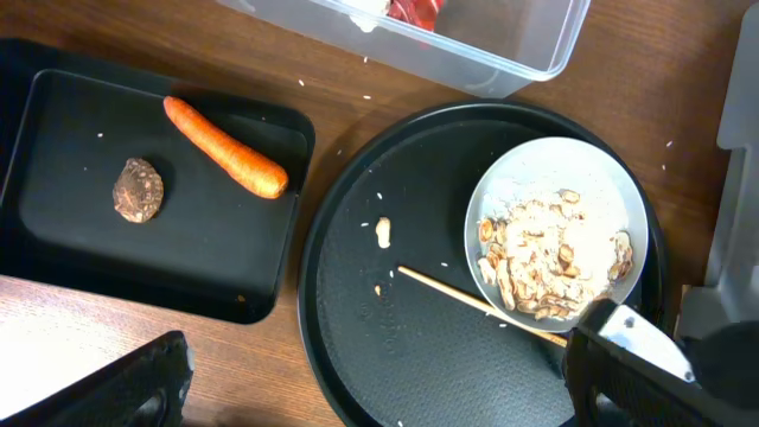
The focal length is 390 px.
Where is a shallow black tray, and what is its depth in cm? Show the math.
Position in the image: (71, 273)
Opposite edges: (108, 294), (161, 78)
Apparent span = √((161 − 108)² + (294 − 78)²) = 222 px
Actual span ≈ 19.7 cm
Depth = focal length × actual span ÷ apparent span = 390 × 19.7 ÷ 222 = 34.6 cm
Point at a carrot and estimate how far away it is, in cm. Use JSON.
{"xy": [227, 147], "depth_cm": 33.5}
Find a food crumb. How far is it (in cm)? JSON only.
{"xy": [382, 233], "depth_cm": 37.1}
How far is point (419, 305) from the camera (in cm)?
37.3
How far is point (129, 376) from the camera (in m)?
0.073
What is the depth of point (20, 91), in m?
0.338
